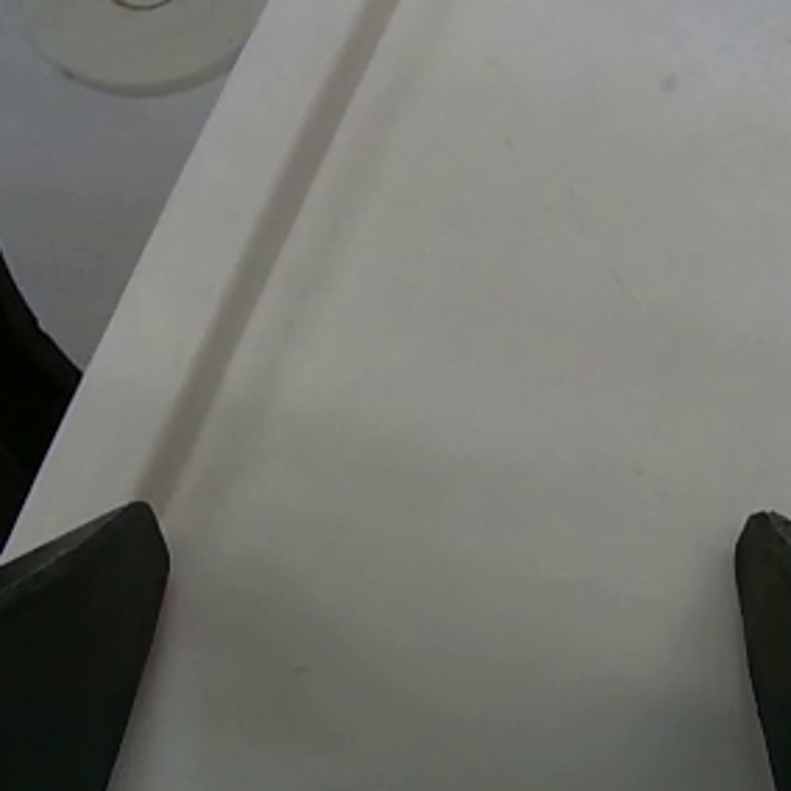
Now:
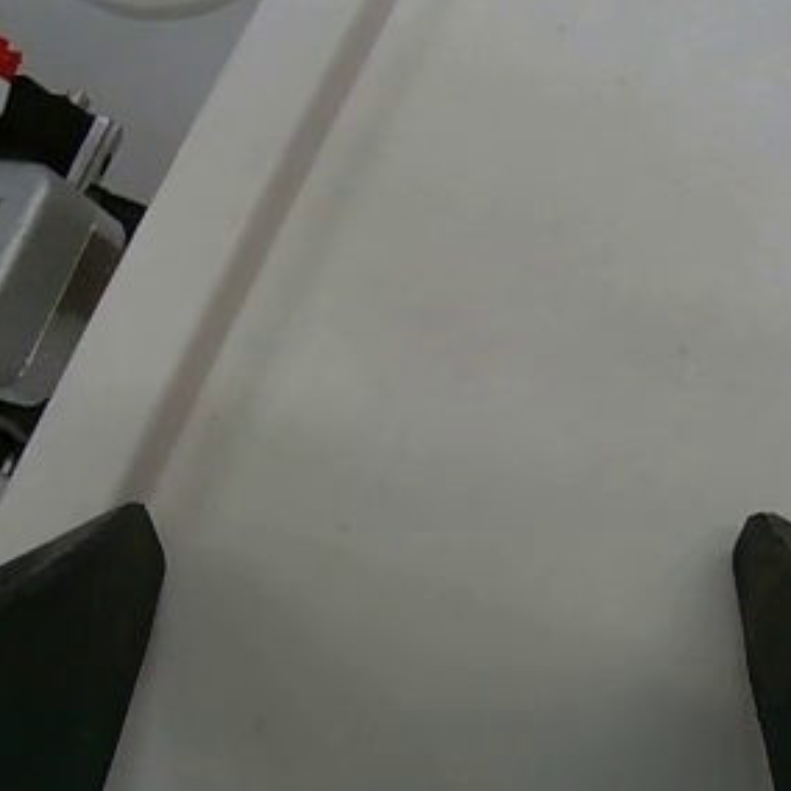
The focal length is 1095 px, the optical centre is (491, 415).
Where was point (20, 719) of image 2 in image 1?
on the gripper
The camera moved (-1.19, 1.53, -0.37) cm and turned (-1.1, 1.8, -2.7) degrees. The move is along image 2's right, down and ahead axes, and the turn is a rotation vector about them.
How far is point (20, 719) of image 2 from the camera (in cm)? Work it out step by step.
Match in image 1: it moves with the camera, so can't triangulate
Depth by eye ≈ 10.8 cm
